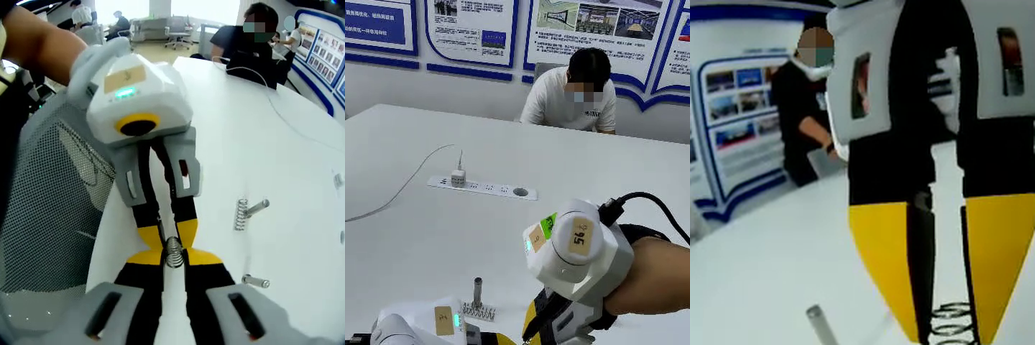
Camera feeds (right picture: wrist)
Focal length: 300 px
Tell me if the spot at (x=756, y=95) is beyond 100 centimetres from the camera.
yes
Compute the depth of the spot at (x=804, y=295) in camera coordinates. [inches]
~13.5 inches
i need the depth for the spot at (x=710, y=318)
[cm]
~35.0 centimetres
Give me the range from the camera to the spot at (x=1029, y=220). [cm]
~6.8 centimetres
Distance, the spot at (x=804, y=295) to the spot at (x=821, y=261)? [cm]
~9.4 centimetres
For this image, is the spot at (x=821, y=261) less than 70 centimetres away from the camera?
yes
